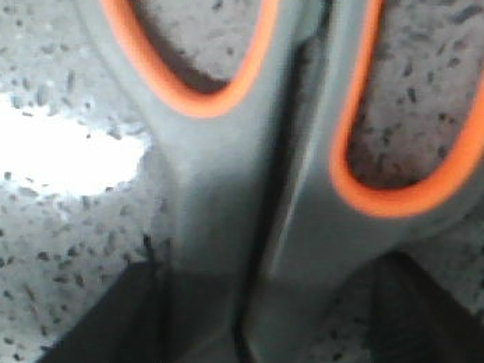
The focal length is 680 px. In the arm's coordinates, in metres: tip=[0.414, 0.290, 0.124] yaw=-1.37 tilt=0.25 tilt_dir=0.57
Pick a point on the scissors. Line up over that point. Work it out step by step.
Scissors: at (225, 180)
Spot straight below the gripper: (274, 308)
Error right in the image: about -0.007 m
Error up in the image: about 0.023 m
Image right, in the arm's axes = (cos(yaw), sin(yaw)) = (cos(-1.37), sin(-1.37)) = (0.199, -0.980)
Image up, in the arm's axes = (-sin(yaw), cos(yaw)) = (0.980, 0.199)
Move = error right * image right + error up * image up = -0.007 * (0.199, -0.980) + 0.023 * (0.980, 0.199) = (0.021, 0.011) m
New position = tip + move = (0.414, 0.290) + (0.021, 0.011) = (0.435, 0.301) m
Length of the move = sqrt(0.021^2 + 0.011^2) = 0.024 m
Lined up already (within 0.02 m)? 0.024 >= 0.02, so no
